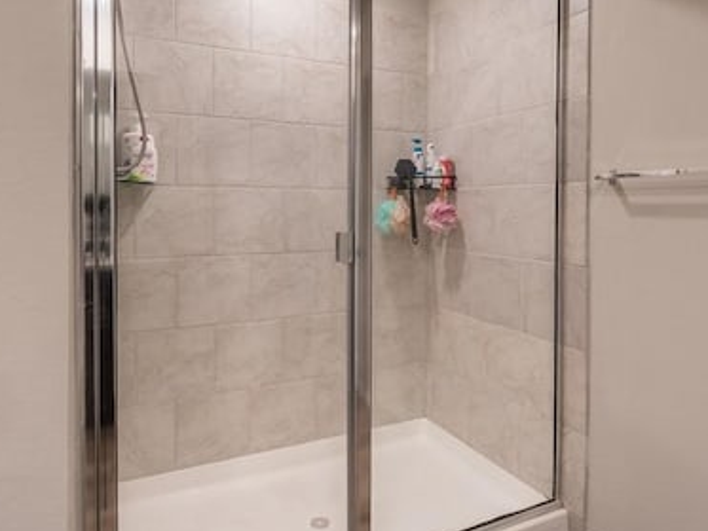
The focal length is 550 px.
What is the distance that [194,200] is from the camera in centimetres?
187

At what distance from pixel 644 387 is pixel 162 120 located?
1684 mm

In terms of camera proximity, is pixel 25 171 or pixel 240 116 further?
pixel 240 116

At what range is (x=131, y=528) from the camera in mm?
1666

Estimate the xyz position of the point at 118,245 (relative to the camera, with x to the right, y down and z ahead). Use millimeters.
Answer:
(-553, -51, 1301)

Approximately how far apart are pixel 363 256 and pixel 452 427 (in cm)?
98

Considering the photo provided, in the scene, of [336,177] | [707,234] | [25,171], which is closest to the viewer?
[25,171]

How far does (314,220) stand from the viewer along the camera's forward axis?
1822 mm

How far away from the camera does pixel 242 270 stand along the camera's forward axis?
1983 mm

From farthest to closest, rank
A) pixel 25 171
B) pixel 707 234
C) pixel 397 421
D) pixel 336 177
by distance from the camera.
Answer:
pixel 397 421
pixel 336 177
pixel 707 234
pixel 25 171

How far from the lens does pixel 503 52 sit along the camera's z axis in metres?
1.94

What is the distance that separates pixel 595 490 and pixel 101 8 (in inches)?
77.1

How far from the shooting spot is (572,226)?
1.81 metres

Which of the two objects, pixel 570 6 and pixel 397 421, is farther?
pixel 397 421

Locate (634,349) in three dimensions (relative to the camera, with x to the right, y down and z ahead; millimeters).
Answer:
(837, 246, 1632)

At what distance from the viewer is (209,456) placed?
2.11 m

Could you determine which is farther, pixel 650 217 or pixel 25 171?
pixel 650 217

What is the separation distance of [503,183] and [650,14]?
0.72 meters

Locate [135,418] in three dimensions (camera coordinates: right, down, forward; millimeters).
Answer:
(-704, 486, 1835)

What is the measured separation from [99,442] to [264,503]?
92 cm

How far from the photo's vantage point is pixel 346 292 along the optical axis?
165cm

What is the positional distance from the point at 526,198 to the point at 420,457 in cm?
106

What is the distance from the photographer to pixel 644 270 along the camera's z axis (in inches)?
61.7
